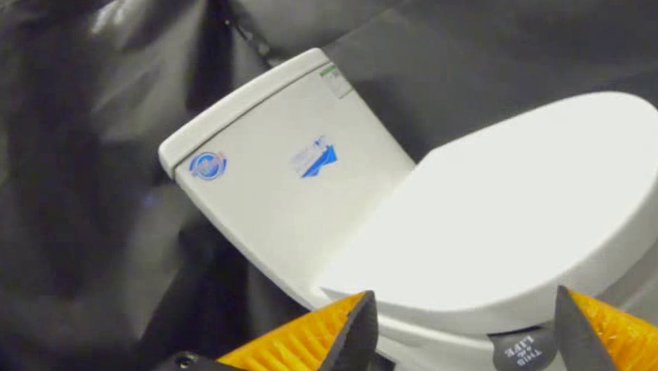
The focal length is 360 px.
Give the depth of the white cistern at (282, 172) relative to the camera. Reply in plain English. The distance between the lens and the white cistern at (282, 172) is 20.6 inches.
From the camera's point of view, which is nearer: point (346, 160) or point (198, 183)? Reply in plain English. In this photo, of point (346, 160) and point (198, 183), the one closer to the camera is point (198, 183).
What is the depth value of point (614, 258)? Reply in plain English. Point (614, 258) sits 5.4 inches from the camera.
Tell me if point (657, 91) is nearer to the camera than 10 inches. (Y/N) N
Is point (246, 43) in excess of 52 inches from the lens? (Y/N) N
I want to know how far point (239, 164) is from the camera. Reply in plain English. Seen from the camera, point (239, 164) lies at a depth of 19.8 inches.
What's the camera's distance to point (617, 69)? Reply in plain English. Point (617, 69) lies at roughly 15.7 inches from the camera.
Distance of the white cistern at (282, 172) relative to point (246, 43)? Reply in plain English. Measured point to point, point (246, 43) and the white cistern at (282, 172) are 17.8 inches apart.
